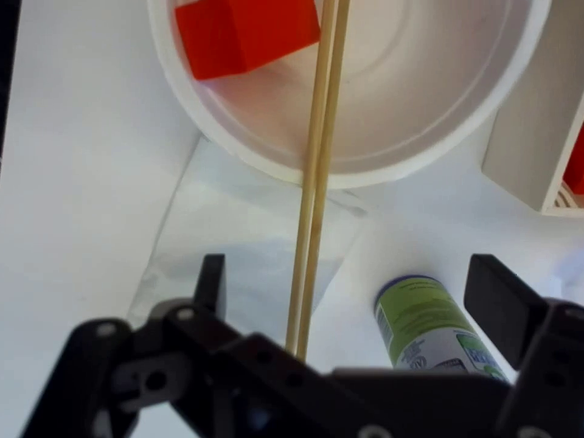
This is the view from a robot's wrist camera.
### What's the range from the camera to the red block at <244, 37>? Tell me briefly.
From the viewpoint of this photo, the red block at <244, 37> is 6.6 inches away.

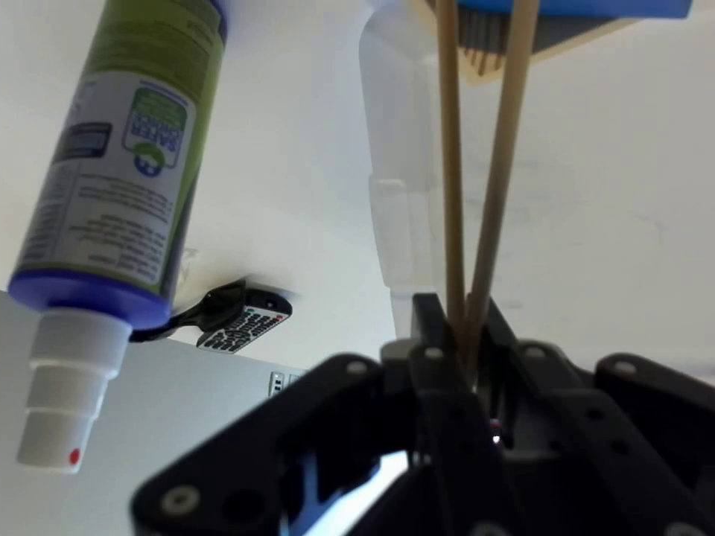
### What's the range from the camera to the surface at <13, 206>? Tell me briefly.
From the viewpoint of this photo, the surface at <13, 206> is 16.1 inches away.

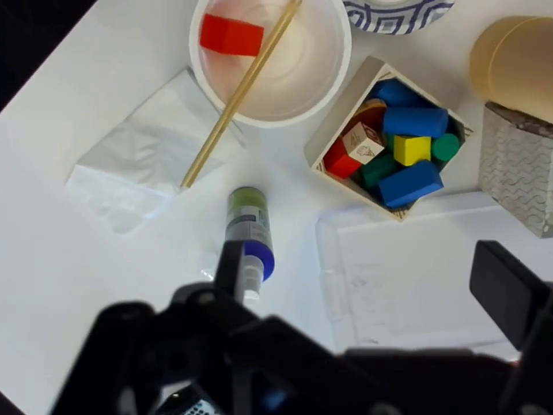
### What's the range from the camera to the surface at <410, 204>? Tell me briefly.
From the viewpoint of this photo, the surface at <410, 204> is 19.3 inches away.

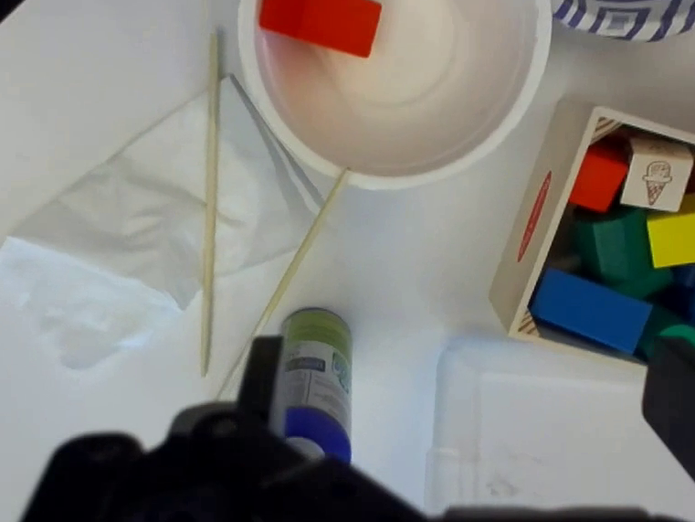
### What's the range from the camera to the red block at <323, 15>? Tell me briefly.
From the viewpoint of this photo, the red block at <323, 15> is 13.1 inches away.

